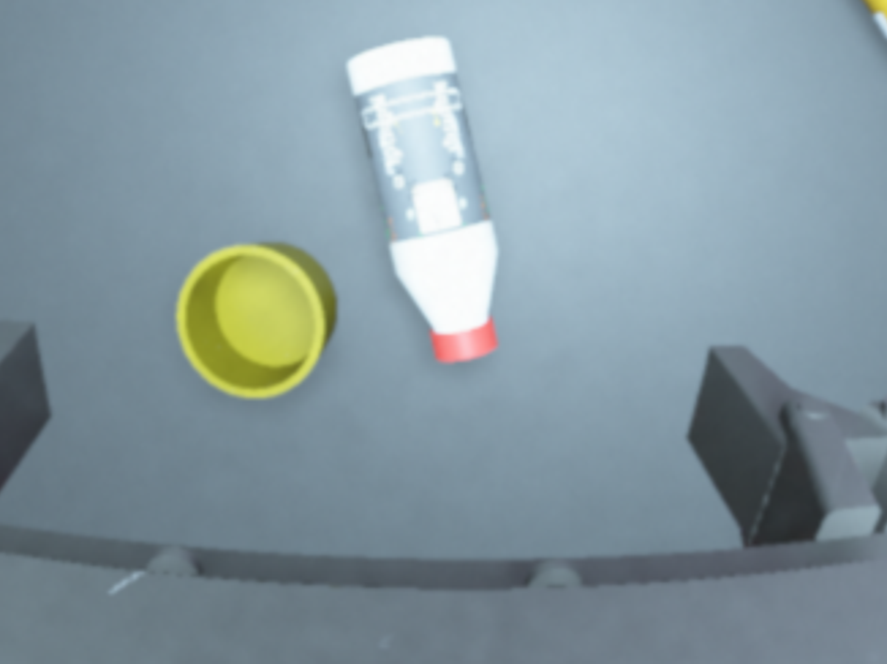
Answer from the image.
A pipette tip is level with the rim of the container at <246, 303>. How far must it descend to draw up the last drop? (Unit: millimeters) 39mm
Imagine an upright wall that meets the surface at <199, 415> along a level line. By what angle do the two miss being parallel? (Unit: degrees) 90°
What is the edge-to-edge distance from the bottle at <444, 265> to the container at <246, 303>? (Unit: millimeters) 36mm
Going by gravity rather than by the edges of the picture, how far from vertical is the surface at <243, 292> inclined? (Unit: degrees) 90°
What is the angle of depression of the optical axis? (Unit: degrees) 77°
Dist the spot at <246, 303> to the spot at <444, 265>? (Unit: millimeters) 118mm
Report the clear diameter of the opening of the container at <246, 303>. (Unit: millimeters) 65mm
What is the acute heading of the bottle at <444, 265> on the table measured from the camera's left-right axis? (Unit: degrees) 77°
